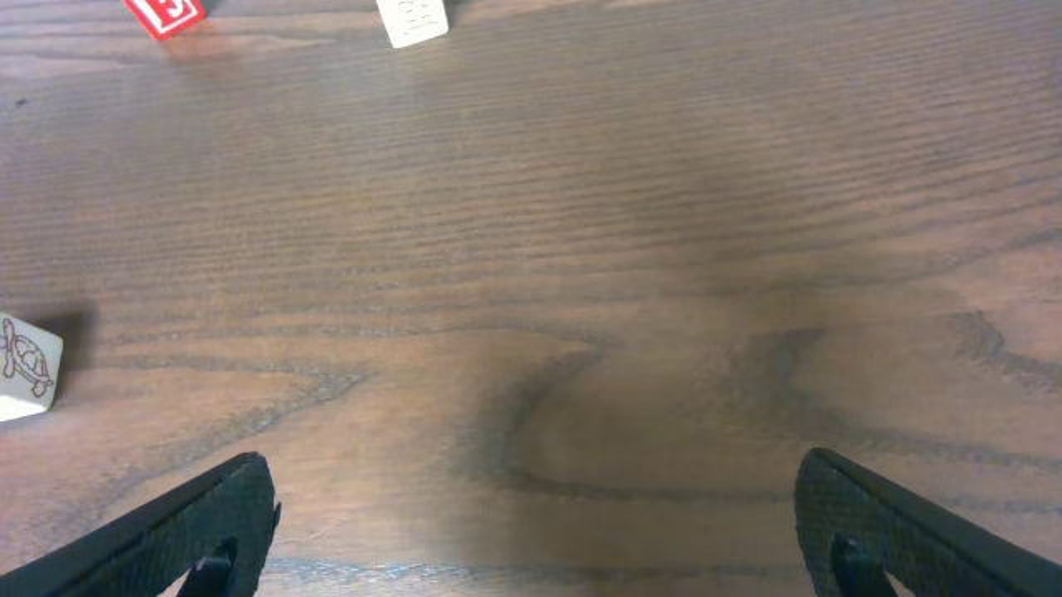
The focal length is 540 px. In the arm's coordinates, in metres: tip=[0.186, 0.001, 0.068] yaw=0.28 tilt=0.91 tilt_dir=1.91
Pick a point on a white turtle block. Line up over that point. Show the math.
White turtle block: at (30, 347)
Going straight down, the gripper lands at: (547, 528)
Offset right in the image ≈ -0.186 m
Offset up in the image ≈ 0.059 m
Image right, in the arm's axes = (cos(yaw), sin(yaw)) = (cos(0.28), sin(0.28)) = (0.961, 0.276)
Image up, in the arm's axes = (-sin(yaw), cos(yaw)) = (-0.276, 0.961)
Move = offset right × image right + offset up × image up = -0.186 × (0.961, 0.276) + 0.059 × (-0.276, 0.961) = (-0.195, 0.005) m
Goal = tip + move = (0.186, 0.001) + (-0.195, 0.005) = (-0.009, 0.006) m
Distance to move = √((-0.195)² + 0.005²) = 0.195 m
Lined up before the move (within 0.02 m)? 0.195 ≥ 0.02, so no
